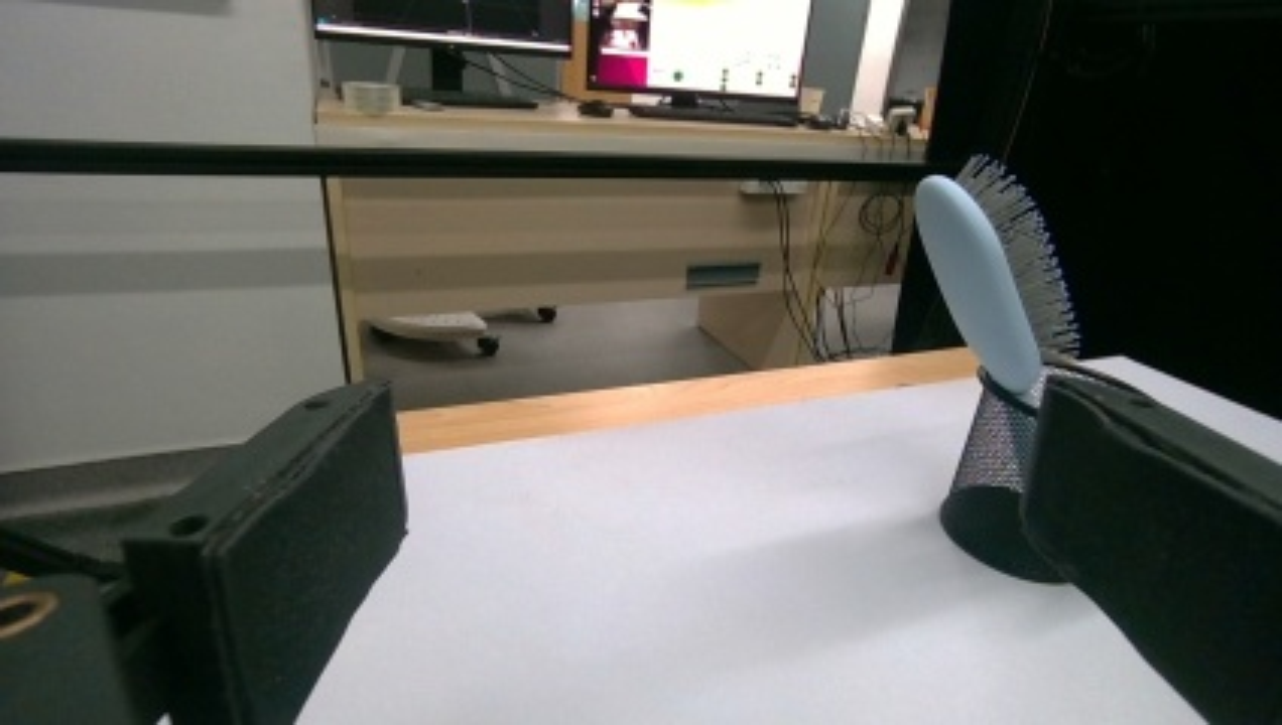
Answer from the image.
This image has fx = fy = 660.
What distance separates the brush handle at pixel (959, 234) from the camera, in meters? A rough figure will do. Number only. 0.29
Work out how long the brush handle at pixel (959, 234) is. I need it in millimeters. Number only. 118
